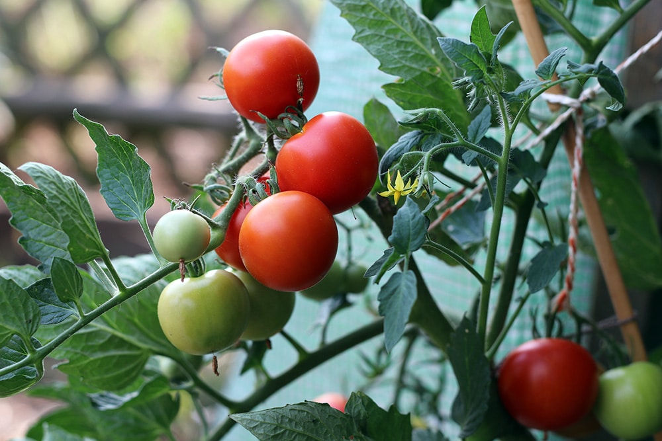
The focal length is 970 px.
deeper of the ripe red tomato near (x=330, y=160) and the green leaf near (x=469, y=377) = the green leaf
